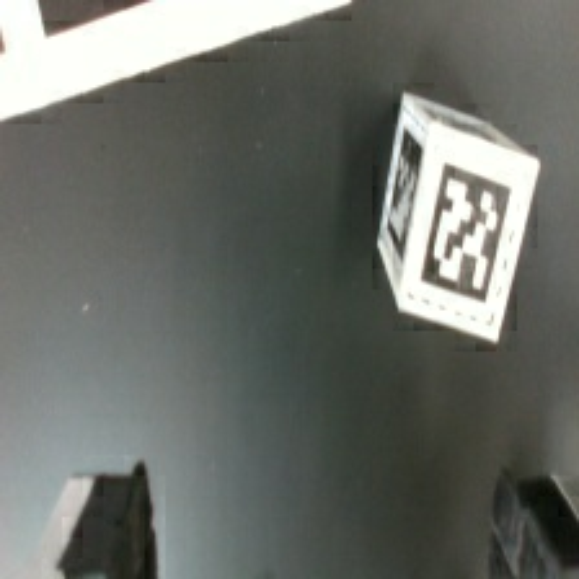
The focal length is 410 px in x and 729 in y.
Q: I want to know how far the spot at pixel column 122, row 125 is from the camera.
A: It's about 0.137 m away.
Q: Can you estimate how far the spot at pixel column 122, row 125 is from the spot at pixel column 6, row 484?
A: Approximately 0.101 m.
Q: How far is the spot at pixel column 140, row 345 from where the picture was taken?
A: I'd say 0.154 m.
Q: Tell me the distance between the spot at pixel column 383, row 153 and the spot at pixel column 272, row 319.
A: My estimate is 0.052 m.
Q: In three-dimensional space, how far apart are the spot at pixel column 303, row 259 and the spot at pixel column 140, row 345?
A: Somewhere around 0.064 m.
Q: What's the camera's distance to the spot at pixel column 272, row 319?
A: 0.153 m.
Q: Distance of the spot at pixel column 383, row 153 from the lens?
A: Close to 0.140 m.
